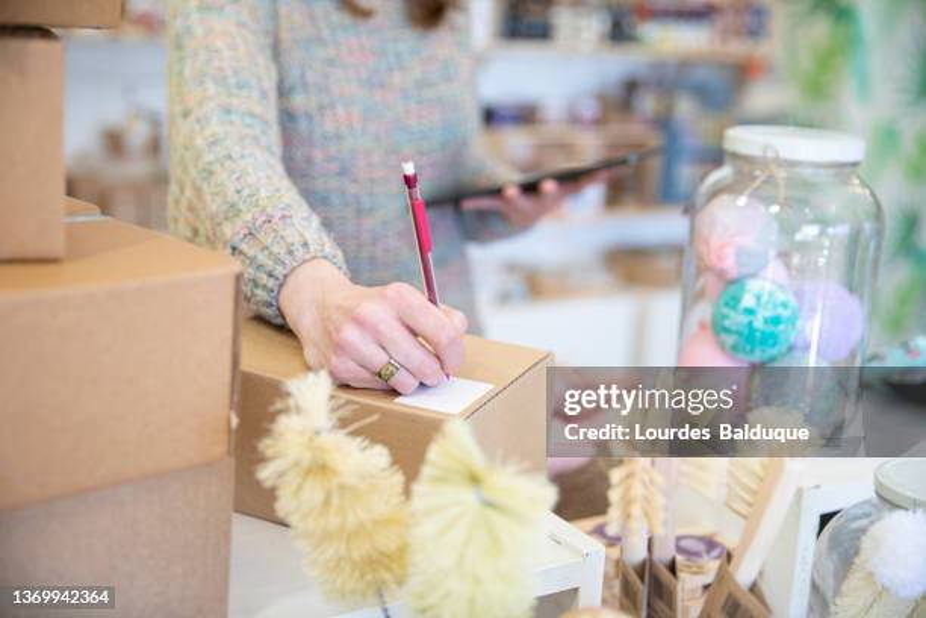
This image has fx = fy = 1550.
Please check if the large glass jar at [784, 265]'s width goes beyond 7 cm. yes
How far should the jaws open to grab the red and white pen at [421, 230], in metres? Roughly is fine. Around 0.01 m across.
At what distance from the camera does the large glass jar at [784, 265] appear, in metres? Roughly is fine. The camera is 1.27 m from the large glass jar at [784, 265].
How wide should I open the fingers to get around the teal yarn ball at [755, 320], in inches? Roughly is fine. 3 in wide.
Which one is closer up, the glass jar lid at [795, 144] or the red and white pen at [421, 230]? The closer one is the red and white pen.
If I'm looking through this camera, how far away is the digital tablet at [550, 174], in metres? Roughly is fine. Maybe 1.54 m.
